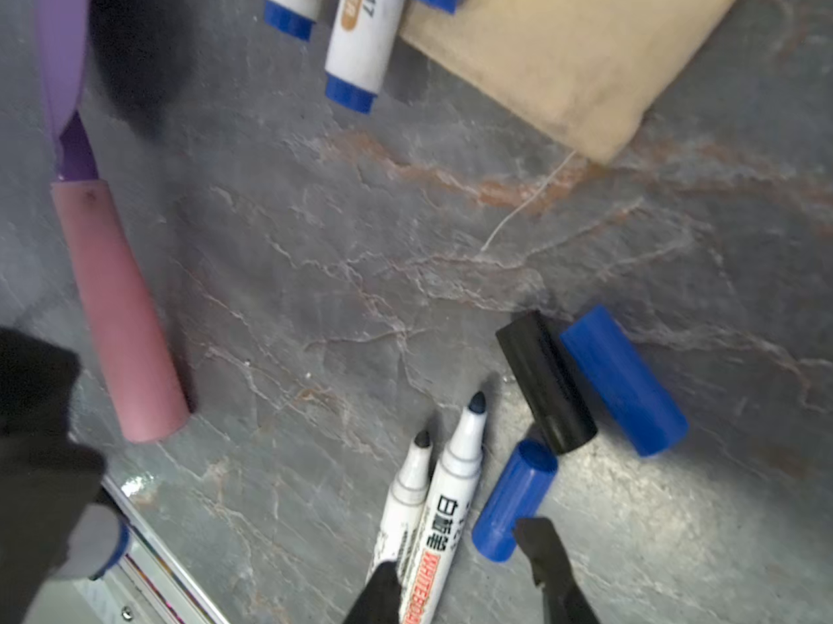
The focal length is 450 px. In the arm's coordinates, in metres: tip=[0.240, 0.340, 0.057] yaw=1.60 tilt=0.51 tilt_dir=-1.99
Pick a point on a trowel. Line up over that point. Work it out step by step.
Trowel: pixel (116, 308)
Spot straight below the gripper: (518, 497)
Error right in the image ≈ -0.163 m
Error up in the image ≈ 0.038 m
Image right, in the arm's axes = (cos(yaw), sin(yaw)) = (cos(1.60), sin(1.60)) = (-0.029, 1.000)
Image up, in the arm's axes = (-sin(yaw), cos(yaw)) = (-1.000, -0.029)
Move = error right × image right + error up × image up = -0.163 × (-0.029, 1.000) + 0.038 × (-1.000, -0.029) = (-0.033, -0.164) m
New position = tip + move = (0.240, 0.340) + (-0.033, -0.164) = (0.207, 0.176) m
Length of the move = √((-0.033)² + (-0.164)²) = 0.167 m
Lined up before moving (within 0.02 m)? 0.167 ≥ 0.02, so no
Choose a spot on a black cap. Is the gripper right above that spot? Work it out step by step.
Black cap: pixel (545, 383)
Spot straight below the gripper: (518, 497)
Error right in the image ≈ 0.007 m
Error up in the image ≈ 0.033 m
Image right, in the arm's axes = (cos(yaw), sin(yaw)) = (cos(1.60), sin(1.60)) = (-0.029, 1.000)
Image up, in the arm's axes = (-sin(yaw), cos(yaw)) = (-1.000, -0.029)
Move = error right × image right + error up × image up = 0.007 × (-0.029, 1.000) + 0.033 × (-1.000, -0.029) = (-0.033, 0.006) m
New position = tip + move = (0.240, 0.340) + (-0.033, 0.006) = (0.207, 0.346) m
Length of the move = √((-0.033)² + 0.006²) = 0.034 m
Lined up (within 0.02 m)? 0.034 ≥ 0.02, so no
